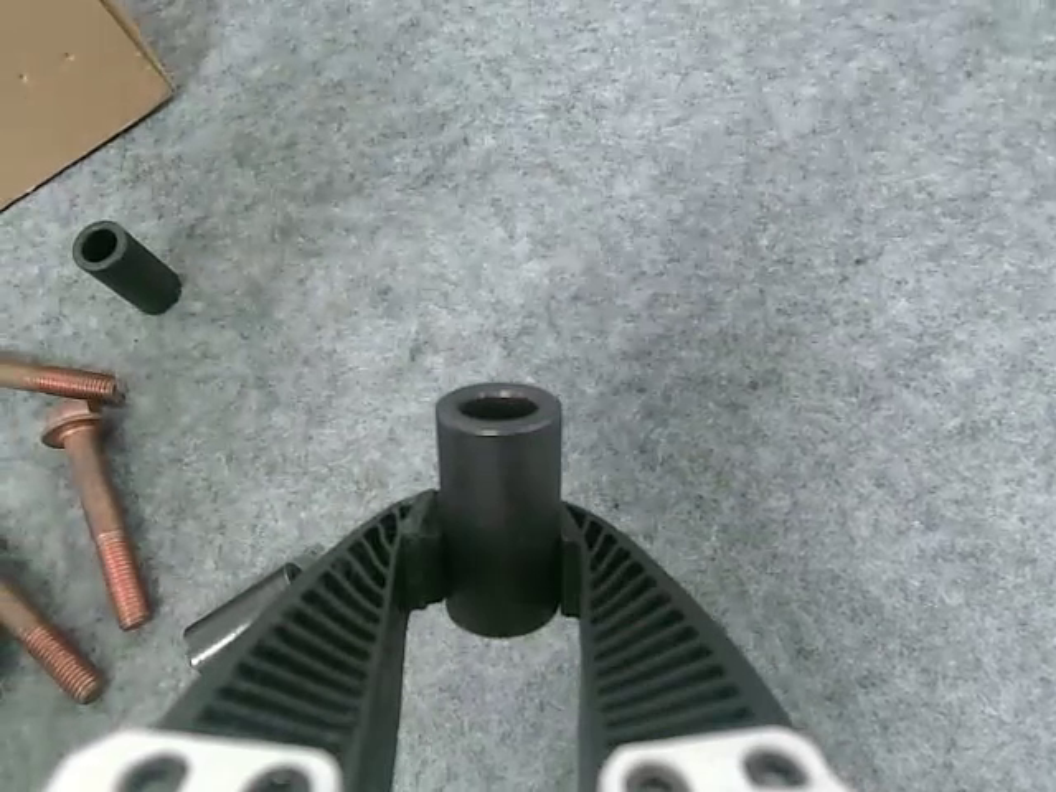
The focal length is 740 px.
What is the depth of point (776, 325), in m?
0.238
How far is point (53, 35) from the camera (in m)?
0.245
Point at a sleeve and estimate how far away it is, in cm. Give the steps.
Location: (500, 495)
Edge pixels: (499, 383), (499, 637)
Size in pixels = 637 - 383 = 254 px
True size ≈ 4.1 cm
Distance = focal length · true size / size in pixels = 740 · 4.1 / 254 = 11.9 cm
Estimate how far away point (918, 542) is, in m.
0.212
